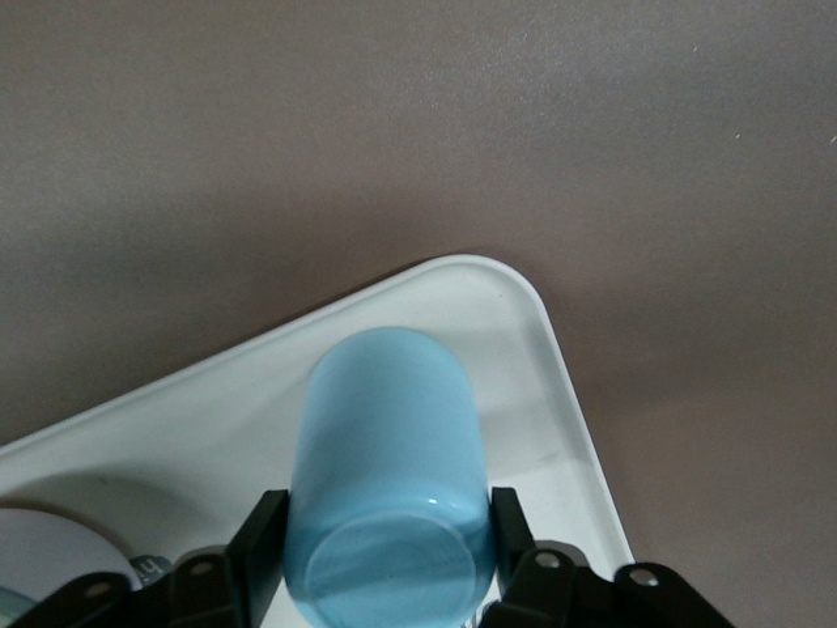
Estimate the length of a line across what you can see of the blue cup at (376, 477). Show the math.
Actual size ≈ 5.6 cm
Edge pixels: (293, 477), (487, 477)
Size in pixels = 487 - 293 = 194 px
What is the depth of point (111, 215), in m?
0.177
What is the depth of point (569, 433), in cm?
21.8
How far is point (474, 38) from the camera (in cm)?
17.0
